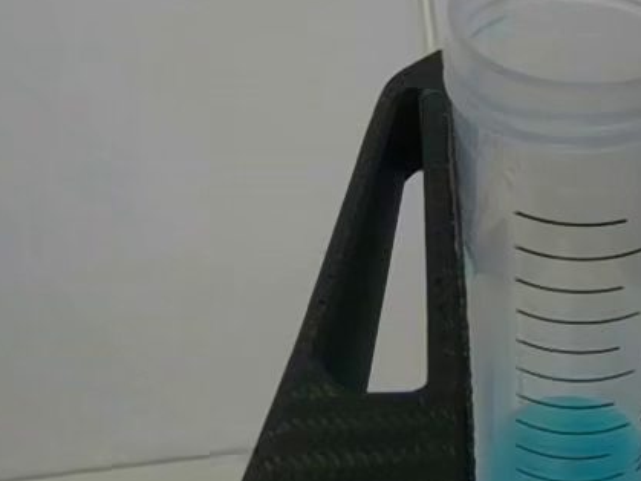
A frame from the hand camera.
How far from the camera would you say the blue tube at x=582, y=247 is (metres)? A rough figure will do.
0.11 metres.
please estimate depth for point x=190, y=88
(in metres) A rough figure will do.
0.37 metres.
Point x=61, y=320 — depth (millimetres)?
449 millimetres.
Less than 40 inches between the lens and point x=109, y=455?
Yep.
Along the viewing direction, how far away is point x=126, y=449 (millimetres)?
506 millimetres.
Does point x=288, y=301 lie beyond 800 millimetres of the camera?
Nope.
